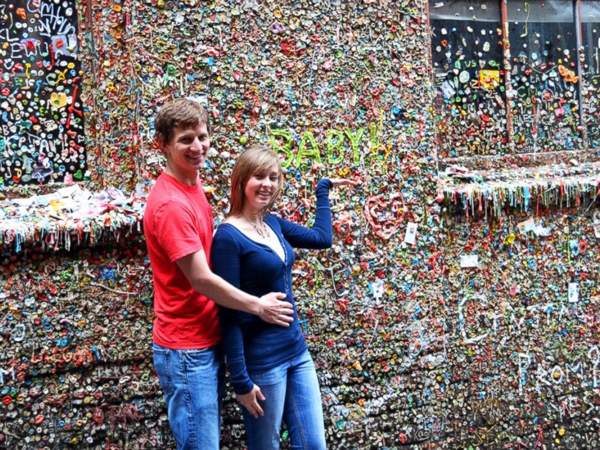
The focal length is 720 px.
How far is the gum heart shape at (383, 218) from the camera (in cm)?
394.7
